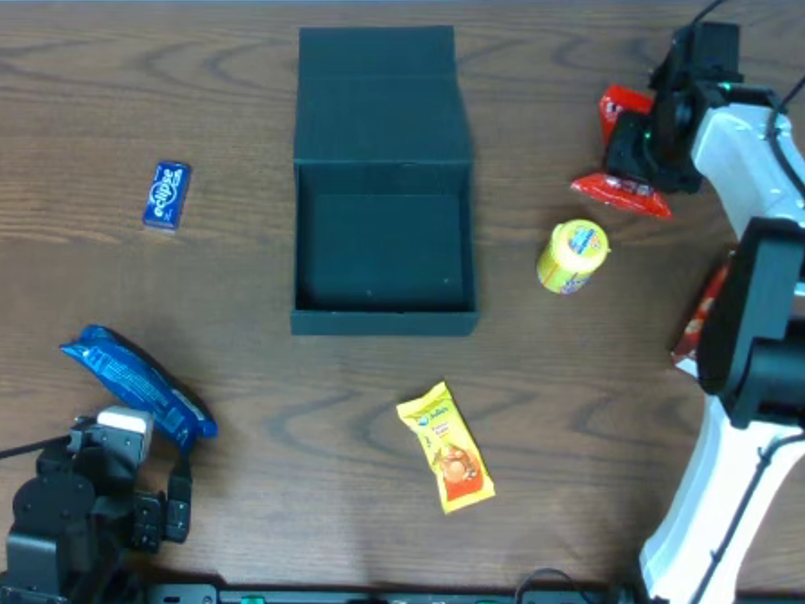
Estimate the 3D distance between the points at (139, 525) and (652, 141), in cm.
60.5
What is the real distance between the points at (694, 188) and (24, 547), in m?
0.73
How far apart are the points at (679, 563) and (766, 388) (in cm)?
17.8
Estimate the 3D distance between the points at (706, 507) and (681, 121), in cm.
32.0
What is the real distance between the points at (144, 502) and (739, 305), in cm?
47.9
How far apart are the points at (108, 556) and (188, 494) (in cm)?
8.7
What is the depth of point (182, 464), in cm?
74.6
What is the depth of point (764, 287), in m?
0.52
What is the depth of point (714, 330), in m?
0.57
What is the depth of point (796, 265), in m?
0.52
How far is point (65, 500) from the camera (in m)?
0.59
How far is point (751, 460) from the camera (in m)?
0.58
